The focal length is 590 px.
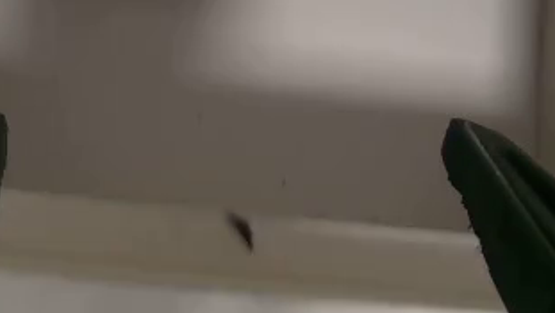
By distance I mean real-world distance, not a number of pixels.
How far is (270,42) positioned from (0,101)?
150 mm

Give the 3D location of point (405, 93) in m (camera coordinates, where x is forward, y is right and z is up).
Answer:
(0.332, 0.068, 0.034)

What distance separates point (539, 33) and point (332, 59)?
109 millimetres

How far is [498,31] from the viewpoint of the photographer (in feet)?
1.10

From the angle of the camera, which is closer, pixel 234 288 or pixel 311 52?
pixel 234 288

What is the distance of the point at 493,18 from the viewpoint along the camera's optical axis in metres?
0.33

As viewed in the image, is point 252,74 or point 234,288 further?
point 252,74

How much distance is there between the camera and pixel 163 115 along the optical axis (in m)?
0.31

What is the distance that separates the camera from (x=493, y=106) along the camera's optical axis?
33.5cm

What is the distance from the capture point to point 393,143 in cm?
33.1

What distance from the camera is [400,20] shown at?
33.0 centimetres

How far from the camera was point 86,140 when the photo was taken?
304 mm

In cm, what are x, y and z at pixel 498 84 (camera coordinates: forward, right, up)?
(33.5, 11.7, 3.9)

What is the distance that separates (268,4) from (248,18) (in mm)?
13

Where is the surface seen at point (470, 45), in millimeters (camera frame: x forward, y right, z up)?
(334, 102, 60)

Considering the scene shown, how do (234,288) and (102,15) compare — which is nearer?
(234,288)

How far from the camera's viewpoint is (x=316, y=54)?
1.070ft

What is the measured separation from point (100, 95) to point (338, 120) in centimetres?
13.0

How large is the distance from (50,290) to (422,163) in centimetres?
23.4

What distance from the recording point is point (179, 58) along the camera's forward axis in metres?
0.31

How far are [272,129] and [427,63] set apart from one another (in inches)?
3.60
